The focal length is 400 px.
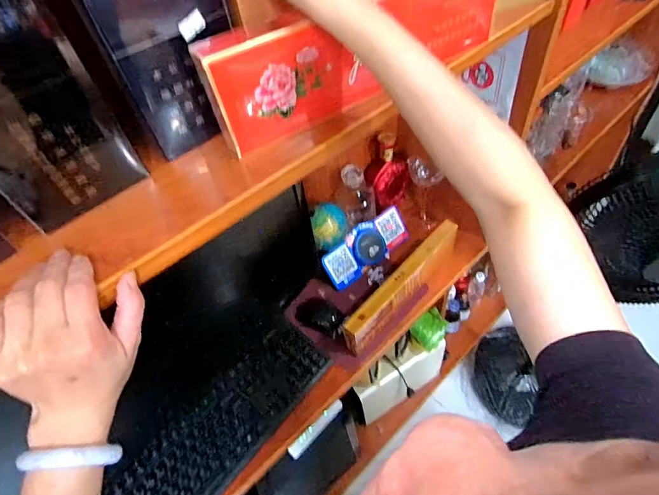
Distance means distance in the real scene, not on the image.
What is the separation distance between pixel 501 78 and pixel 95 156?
0.59 metres

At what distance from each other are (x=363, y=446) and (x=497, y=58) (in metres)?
1.12

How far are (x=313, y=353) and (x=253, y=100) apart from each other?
520mm

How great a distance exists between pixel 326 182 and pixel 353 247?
15.3cm

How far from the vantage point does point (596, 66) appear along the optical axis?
1.08m

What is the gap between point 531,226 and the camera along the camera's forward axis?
31.5cm

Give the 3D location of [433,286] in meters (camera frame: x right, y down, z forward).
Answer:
(0.222, 0.083, 0.838)

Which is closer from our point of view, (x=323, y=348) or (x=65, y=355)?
(x=65, y=355)

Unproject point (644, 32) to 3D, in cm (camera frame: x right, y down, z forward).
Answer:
(84.9, -57.9, 102.0)

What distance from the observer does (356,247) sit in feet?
2.85

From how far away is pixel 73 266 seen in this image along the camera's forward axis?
1.021ft

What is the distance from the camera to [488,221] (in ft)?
1.11

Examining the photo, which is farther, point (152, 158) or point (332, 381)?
point (332, 381)

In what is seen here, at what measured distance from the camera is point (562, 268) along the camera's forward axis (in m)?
0.30

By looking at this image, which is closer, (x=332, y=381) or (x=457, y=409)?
(x=332, y=381)

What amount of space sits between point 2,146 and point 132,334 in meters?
0.16

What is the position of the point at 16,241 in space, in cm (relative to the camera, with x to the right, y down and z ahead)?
(-23.8, -0.5, 33.1)

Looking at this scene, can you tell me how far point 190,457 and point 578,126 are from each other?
1.13m

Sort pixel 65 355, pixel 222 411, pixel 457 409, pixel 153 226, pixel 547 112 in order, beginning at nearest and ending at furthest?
pixel 65 355, pixel 153 226, pixel 222 411, pixel 547 112, pixel 457 409

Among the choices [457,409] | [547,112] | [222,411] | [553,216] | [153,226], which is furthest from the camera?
[457,409]

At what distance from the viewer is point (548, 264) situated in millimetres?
310

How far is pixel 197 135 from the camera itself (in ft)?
1.29

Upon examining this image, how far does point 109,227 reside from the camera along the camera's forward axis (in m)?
0.36
